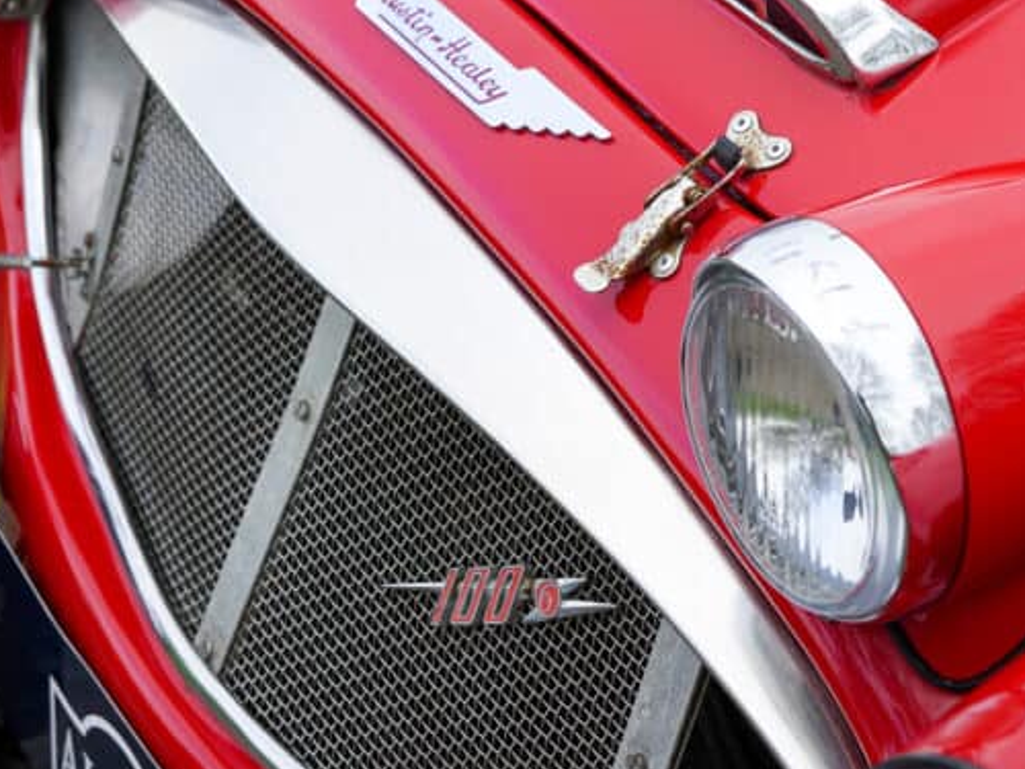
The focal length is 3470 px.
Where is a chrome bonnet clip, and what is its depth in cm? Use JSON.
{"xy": [685, 204], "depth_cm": 136.9}
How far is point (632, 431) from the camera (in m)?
1.353
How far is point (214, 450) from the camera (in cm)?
157.7
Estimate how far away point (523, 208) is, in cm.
141.4
